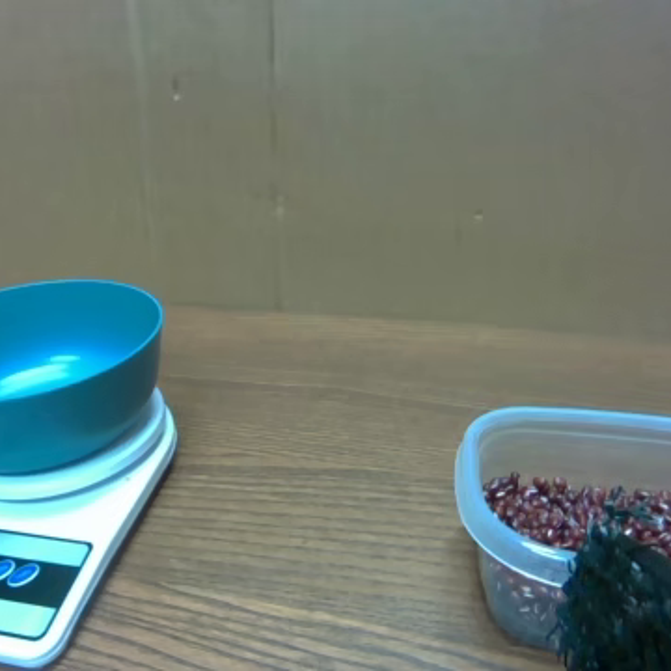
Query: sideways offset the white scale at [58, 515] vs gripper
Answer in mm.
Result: left: 128mm
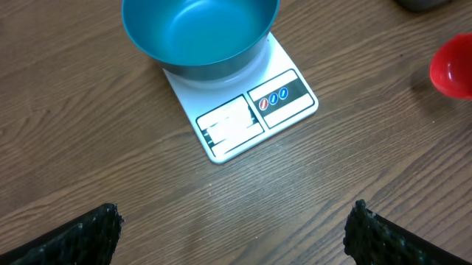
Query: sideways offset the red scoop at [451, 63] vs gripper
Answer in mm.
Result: right: 235mm
